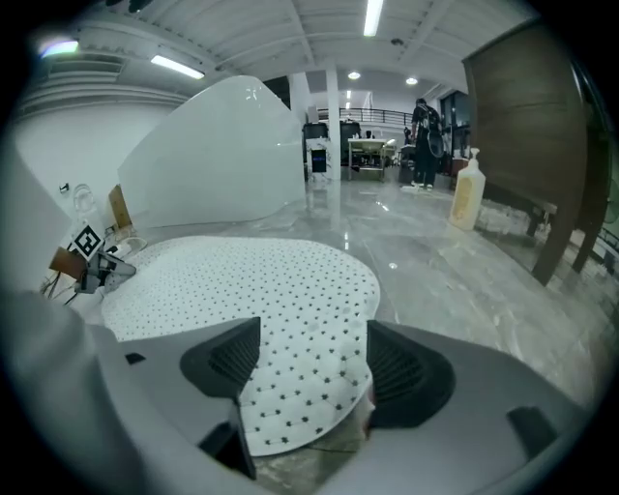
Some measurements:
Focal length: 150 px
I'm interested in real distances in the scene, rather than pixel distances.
Now find how far pixel [436, 239] is from pixel [299, 266].
=> Roughly 0.39 m in a straight line.
depth of pixel [299, 266]
=> It's 0.26 m away.
How far does pixel [359, 264] lie from the point of view of this shot?
=> Maybe 0.25 m.
Pick the farther one: pixel [351, 275] or pixel [343, 225].
=> Farther: pixel [343, 225]
Checking: how far is pixel [436, 239] from my camera right now?
=> 0.34 m from the camera.
